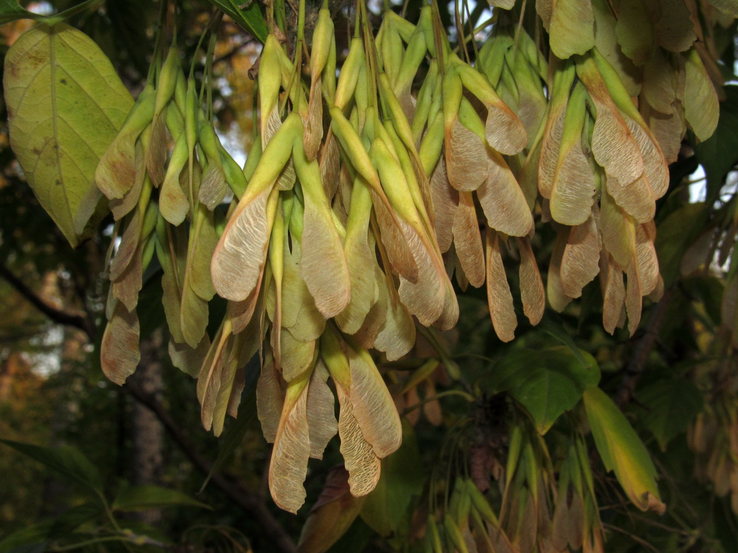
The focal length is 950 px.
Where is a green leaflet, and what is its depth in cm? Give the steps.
Pixel: (623, 450)
Edge pixels: (587, 387), (660, 513)
Size in the image = sqrt((660 - 587)**2 + (513 - 387)**2) = 146 px
True size ~ 4.6 cm
Depth = focal length * true size / size in the image = 950 * 4.6 / 146 = 29.9 cm
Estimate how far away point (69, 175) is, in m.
0.259
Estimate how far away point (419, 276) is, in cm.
21.9
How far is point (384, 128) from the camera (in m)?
0.228
